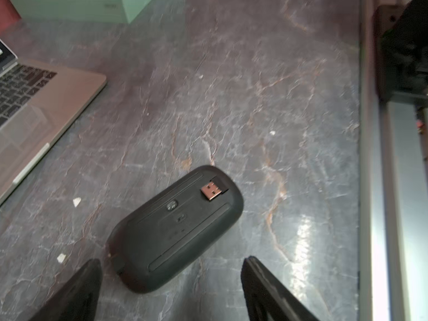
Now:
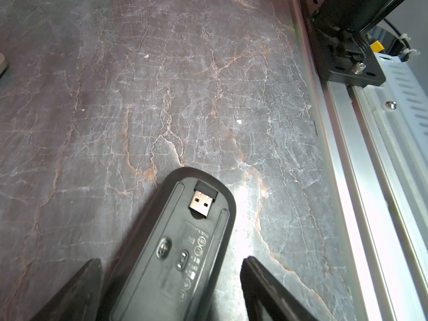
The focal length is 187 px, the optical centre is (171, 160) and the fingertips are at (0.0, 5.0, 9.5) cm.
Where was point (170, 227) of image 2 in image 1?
[181, 196]
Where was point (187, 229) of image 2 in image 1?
[193, 202]
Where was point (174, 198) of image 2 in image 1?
[191, 180]
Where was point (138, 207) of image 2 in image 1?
[171, 184]
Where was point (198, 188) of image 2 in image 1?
[213, 180]
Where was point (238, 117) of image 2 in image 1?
[272, 129]
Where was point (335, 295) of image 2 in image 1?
[338, 297]
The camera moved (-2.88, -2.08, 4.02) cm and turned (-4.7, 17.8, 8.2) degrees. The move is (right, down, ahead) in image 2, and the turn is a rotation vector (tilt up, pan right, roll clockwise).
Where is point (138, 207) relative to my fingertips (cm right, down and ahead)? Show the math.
Same point in image 1: (171, 184)
Lens distortion: small
With the camera's turn undone = (171, 184) rotated by (4.7, -17.8, -8.2) degrees = (114, 173)
Parallax in y = 173 - 207 = -34 px
Pixels from centre = 173 - 160 = 13 px
Depth = (focal length * move down - pixels from centre * move ahead) / parallax = (187 * (-2.08) - 13 * 4.02) / (-34) = (-388.96 - 52.26) / (-34) = -441.22 / (-34) = 13.0 cm
Right of the camera ≈ -2.3 cm
Down from the camera ≈ 3.0 cm
Offset = (right, down, depth) - fingertips = (-2.3, 3.0, 13.0) - (0.0, 5.0, 9.5) = (-2.3, -2.0, 3.5) cm
Between the fingers? no
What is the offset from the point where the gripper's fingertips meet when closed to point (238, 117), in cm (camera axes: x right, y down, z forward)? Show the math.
Same point in image 1: (272, 129)
Lens distortion: small
With the camera's turn undone = (272, 129) rotated by (4.7, -17.8, -8.2) degrees = (201, 108)
Parallax in x = 201 - 238 = -37 px
Pixels from centre = 201 - 171 = 30 px
Depth = (focal length * move right - pixels from centre * move ahead) / parallax = (187 * (-2.88) - 30 * 4.02) / (-37) = (-538.56 - 120.6) / (-37) = -659.16 / (-37) = 17.8 cm
Right of the camera ≈ 6.3 cm
Down from the camera ≈ -3.9 cm
Offset = (right, down, depth) - fingertips = (6.3, -3.9, 17.8) - (0.0, 5.0, 9.5) = (6.3, -8.9, 8.3) cm
Between the fingers? no
